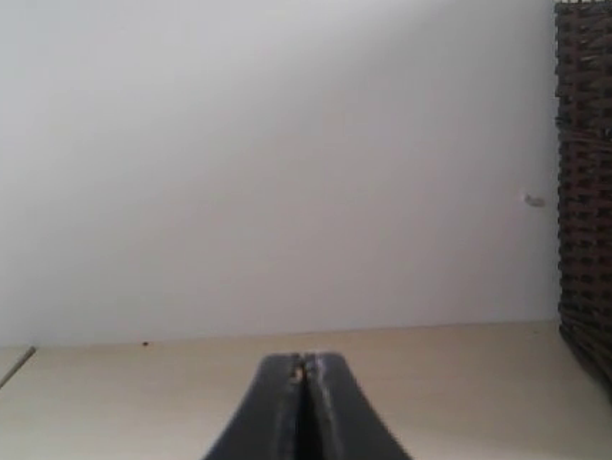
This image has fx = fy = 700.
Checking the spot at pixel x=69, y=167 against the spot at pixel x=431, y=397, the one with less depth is the spot at pixel x=431, y=397.
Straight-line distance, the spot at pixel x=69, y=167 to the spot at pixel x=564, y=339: 19 in.
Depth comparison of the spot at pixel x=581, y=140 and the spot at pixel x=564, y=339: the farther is the spot at pixel x=564, y=339.
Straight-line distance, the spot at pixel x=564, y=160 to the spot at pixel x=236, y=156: 11 in.
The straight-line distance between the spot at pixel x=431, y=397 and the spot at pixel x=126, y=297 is 12 in.
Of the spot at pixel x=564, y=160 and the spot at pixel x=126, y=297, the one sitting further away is the spot at pixel x=126, y=297.
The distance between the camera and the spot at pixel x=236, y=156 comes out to 25 in.
